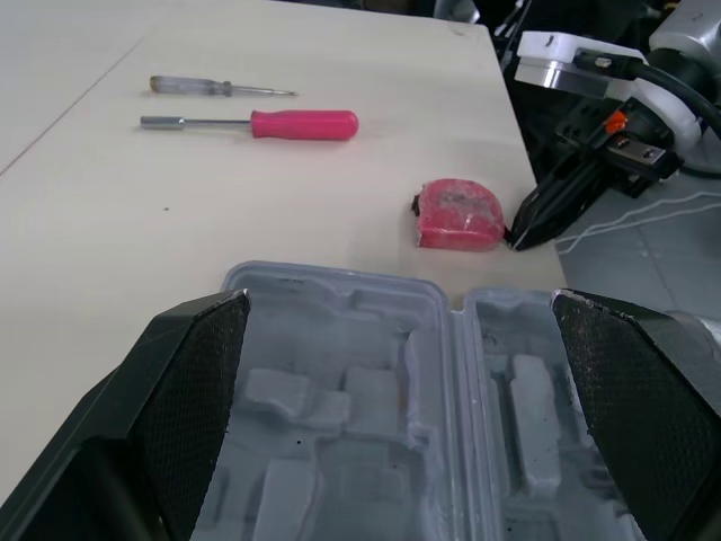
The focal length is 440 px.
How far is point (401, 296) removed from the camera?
242 millimetres

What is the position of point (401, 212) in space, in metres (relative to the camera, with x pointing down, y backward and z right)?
(-0.040, -0.316, 0.028)

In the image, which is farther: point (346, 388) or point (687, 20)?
point (687, 20)

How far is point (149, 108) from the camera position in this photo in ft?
1.242

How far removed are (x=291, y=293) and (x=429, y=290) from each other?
0.248ft

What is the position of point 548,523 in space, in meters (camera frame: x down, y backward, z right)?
(0.103, -0.179, 0.076)

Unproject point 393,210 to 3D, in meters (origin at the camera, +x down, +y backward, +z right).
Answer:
(-0.042, -0.316, 0.022)

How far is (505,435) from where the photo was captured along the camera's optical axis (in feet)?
0.650

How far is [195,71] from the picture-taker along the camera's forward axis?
16.92 inches

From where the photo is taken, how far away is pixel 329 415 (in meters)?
0.197

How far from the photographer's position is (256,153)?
1.138 ft

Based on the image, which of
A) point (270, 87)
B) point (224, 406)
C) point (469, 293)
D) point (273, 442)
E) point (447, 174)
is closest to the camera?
point (224, 406)

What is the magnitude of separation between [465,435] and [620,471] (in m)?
0.122

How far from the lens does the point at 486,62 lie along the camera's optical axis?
0.524 m

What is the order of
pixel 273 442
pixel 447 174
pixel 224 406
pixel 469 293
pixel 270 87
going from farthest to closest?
pixel 270 87
pixel 447 174
pixel 469 293
pixel 273 442
pixel 224 406

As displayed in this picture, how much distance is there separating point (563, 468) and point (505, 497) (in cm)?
3.3

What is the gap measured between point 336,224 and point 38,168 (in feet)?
0.717

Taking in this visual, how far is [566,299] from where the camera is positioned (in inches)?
3.66

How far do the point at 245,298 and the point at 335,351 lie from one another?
0.134 m

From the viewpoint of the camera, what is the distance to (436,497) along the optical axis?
178 millimetres

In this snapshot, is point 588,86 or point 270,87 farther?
point 270,87

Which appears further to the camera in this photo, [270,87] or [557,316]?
[270,87]

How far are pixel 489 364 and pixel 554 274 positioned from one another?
100 mm
